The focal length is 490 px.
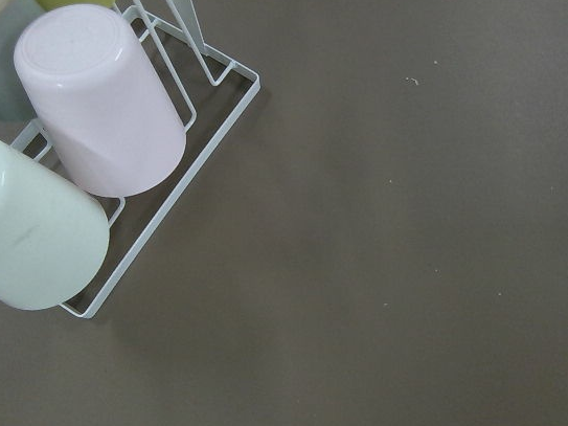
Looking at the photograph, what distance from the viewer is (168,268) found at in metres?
0.36

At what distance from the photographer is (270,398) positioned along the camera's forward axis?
0.33m

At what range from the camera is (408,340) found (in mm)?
339

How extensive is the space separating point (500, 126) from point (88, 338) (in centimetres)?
35.2

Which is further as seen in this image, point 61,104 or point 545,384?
point 545,384

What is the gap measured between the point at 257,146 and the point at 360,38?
13.1cm

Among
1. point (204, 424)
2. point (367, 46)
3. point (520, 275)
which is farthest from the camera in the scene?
point (367, 46)

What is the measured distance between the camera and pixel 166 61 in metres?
0.31

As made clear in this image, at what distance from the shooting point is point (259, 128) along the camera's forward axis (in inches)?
15.34

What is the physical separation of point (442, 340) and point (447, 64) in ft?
0.74

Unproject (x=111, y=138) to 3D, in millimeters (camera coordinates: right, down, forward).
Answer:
(-87, -38, 248)

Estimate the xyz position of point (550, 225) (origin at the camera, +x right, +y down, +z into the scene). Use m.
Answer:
(0.201, 0.009, 0.364)

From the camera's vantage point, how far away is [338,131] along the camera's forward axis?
1.274 ft

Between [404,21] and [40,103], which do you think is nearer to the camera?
[40,103]

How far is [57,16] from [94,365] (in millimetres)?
225

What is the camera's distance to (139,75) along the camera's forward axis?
0.24 meters

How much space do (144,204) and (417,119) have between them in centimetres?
22.4

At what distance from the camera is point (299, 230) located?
36.4 cm

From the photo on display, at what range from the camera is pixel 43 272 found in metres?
0.24

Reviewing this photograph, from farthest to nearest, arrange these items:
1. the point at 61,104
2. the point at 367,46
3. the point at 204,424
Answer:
the point at 367,46, the point at 204,424, the point at 61,104

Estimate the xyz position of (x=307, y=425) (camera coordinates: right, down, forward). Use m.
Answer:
(0.015, 0.142, 0.323)

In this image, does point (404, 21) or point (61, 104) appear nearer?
point (61, 104)

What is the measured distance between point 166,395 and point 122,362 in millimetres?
38
